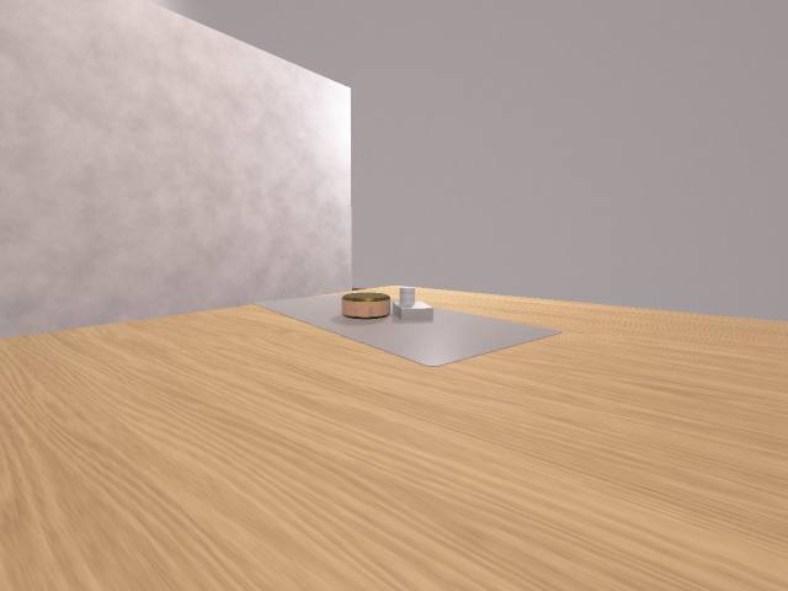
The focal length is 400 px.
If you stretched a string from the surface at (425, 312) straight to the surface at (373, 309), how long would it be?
86 mm
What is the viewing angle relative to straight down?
82°
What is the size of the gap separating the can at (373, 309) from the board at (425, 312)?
8 mm
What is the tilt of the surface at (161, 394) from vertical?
90°
